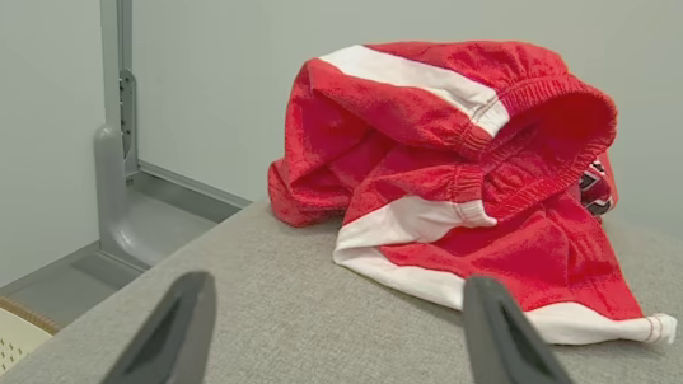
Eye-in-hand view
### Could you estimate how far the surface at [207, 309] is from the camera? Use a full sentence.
The distance between the lens and the surface at [207, 309] is 9.6 centimetres.

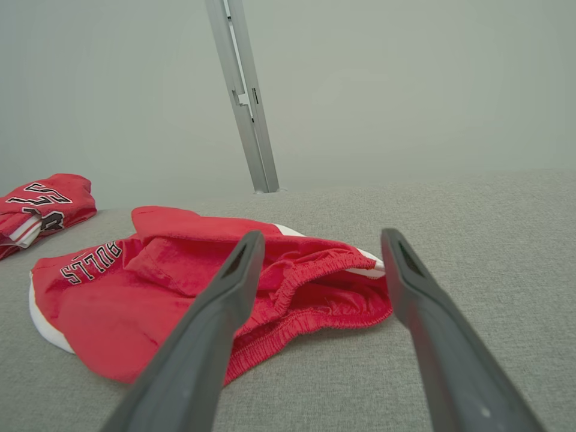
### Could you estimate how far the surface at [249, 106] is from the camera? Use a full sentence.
The distance between the lens and the surface at [249, 106] is 72.9 centimetres.

